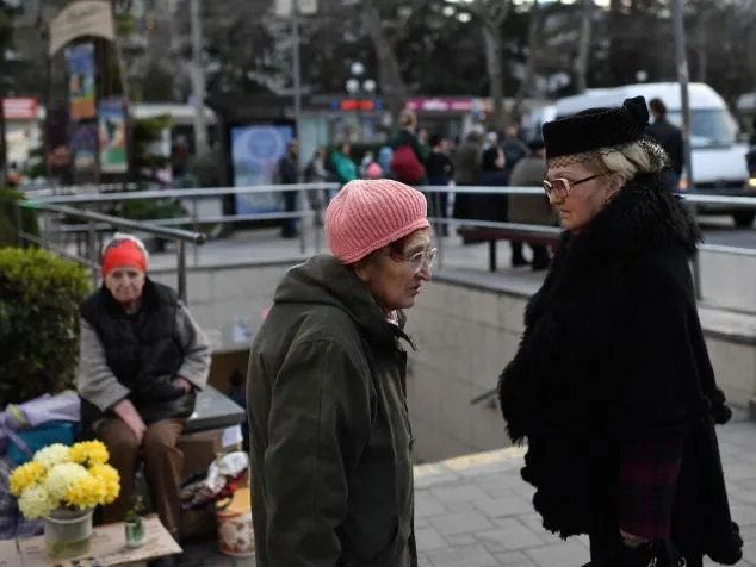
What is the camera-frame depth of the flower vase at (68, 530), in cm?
432.8
